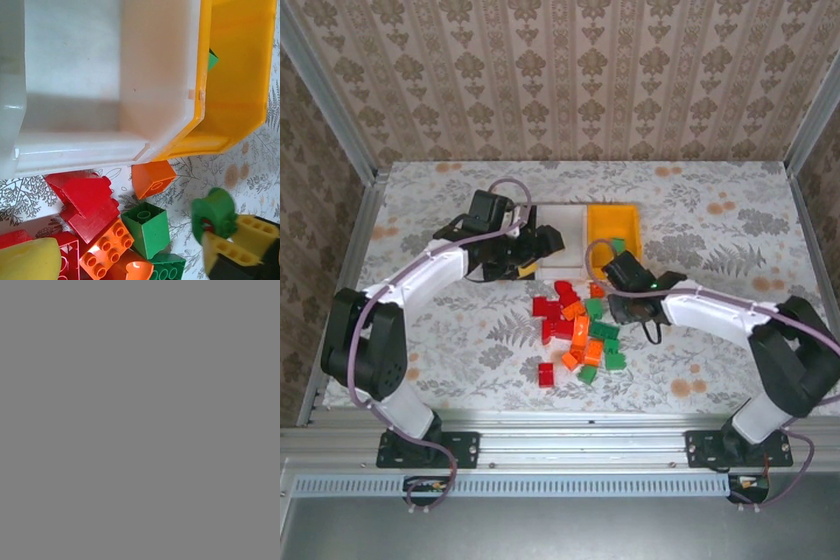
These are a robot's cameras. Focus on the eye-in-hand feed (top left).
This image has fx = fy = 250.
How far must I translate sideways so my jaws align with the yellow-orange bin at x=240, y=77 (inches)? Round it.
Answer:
Just about 3 in right.
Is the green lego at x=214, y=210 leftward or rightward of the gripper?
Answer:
right
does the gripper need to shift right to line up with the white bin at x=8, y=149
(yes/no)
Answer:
No.
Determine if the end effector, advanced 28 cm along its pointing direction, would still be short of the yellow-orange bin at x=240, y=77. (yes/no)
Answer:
No.
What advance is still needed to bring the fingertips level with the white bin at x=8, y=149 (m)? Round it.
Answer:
Something like 0.04 m.
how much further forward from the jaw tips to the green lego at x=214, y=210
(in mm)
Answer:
Estimated 137 mm.
